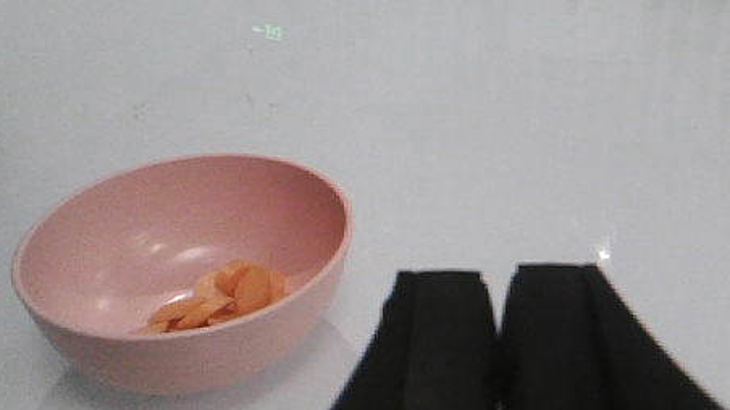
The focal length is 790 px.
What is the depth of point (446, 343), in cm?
9.7
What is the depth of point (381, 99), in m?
0.600
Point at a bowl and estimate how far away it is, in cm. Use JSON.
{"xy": [126, 246], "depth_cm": 37.2}
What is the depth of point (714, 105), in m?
0.613
